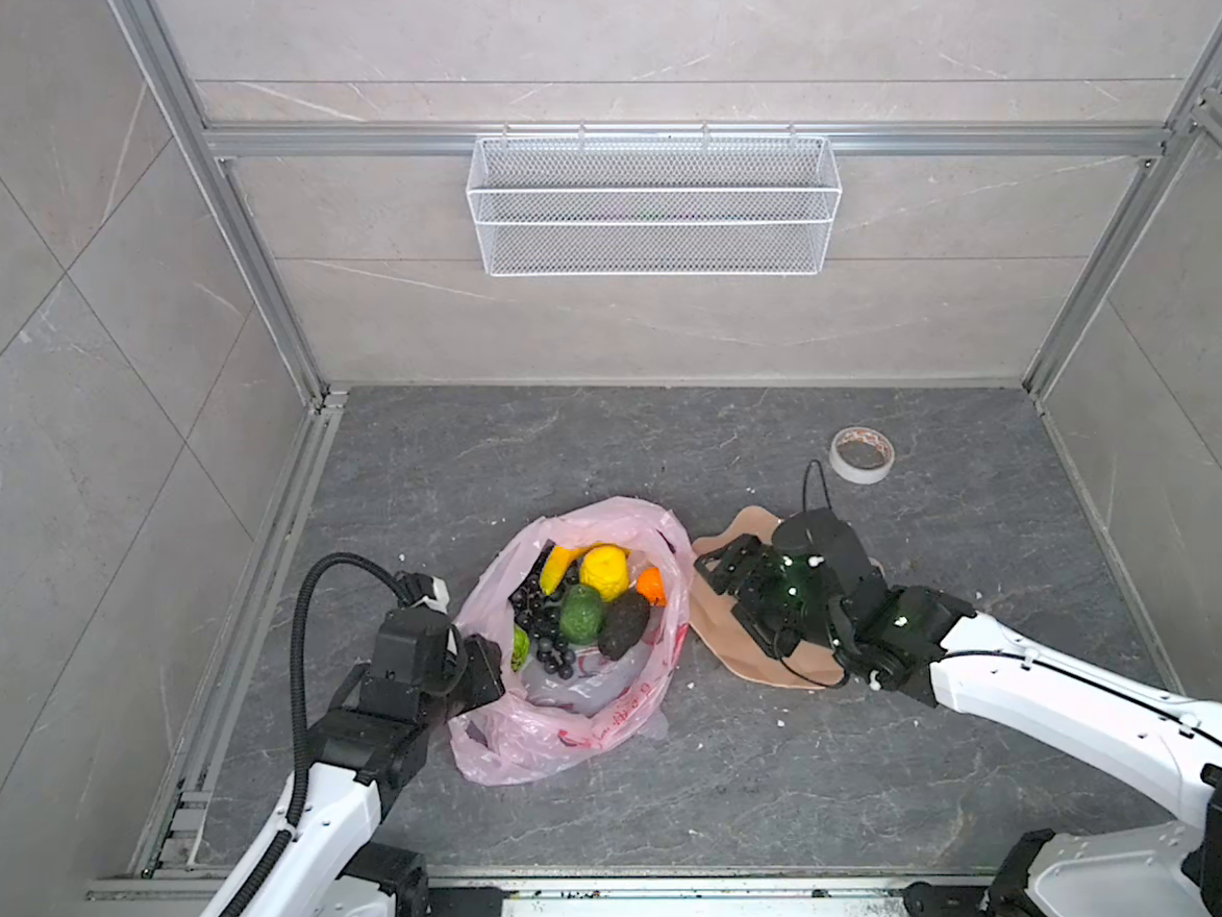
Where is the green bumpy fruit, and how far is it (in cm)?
(582, 612), 91.3 cm
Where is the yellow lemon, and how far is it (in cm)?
(607, 567), 95.5 cm
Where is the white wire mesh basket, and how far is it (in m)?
(755, 219), 0.893 m
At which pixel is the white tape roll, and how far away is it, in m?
(847, 470), 1.109 m
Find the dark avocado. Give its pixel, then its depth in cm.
(625, 617), 92.2 cm
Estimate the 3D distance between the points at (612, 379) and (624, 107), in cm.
44.9
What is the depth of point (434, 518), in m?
1.069
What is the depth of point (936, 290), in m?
1.125
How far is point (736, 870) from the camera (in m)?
0.804
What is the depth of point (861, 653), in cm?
60.0
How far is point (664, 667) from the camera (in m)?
0.865
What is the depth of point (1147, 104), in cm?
91.6
